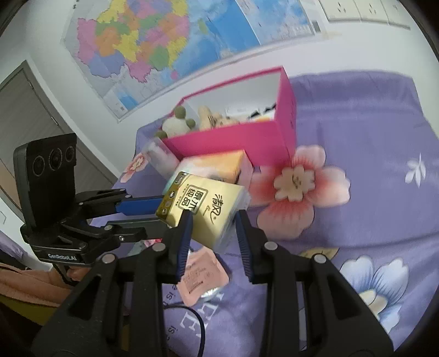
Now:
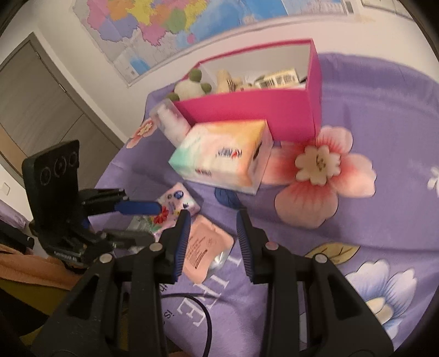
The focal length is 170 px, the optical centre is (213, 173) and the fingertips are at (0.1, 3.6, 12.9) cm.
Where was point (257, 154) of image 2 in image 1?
[238, 181]
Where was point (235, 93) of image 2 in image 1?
[216, 129]
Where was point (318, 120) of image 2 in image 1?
[291, 143]
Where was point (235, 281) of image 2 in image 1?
[230, 291]
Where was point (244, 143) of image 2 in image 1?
[226, 172]
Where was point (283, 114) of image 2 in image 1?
[258, 142]
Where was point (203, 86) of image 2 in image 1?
[188, 122]
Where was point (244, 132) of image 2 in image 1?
[225, 163]
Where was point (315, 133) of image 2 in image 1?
[289, 155]
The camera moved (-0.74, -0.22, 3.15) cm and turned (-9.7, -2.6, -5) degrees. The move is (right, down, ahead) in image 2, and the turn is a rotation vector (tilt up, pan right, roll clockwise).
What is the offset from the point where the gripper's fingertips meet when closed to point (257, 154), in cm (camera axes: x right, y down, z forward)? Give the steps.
Match in image 1: (238, 181)
Lens distortion: too large to triangulate
Estimated depth ≈ 19.3 cm
Right of the camera = (x - centre x) × depth / focal length = (257 - 213) × 19.3 / 170 = 5.0 cm
Down from the camera = (y - centre y) × depth / focal length = (154 - 173) × 19.3 / 170 = -2.2 cm
From the fingertips = (right, down, depth) - fingertips = (5.0, -2.2, 19.3) - (0.1, 3.6, 12.9) = (4.9, -5.8, 6.4) cm
Is that point where the fingertips would close? no
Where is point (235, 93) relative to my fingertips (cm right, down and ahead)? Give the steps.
Match in image 1: (216, 129)
Lens distortion: small
Corrected for the turn = (216, 129) rotated by (9.7, 2.6, 5) degrees = (230, 97)
Parallax in x = 230 - 235 = -5 px, too small to triangulate
Estimated depth ≈ 19.5 cm
Right of the camera ≈ 2.8 cm
Down from the camera ≈ -10.0 cm
From the fingertips = (right, down, depth) - fingertips = (2.8, -10.0, 19.5) - (0.1, 3.6, 12.9) = (2.7, -13.6, 6.6) cm
Is that point where the fingertips would close? no
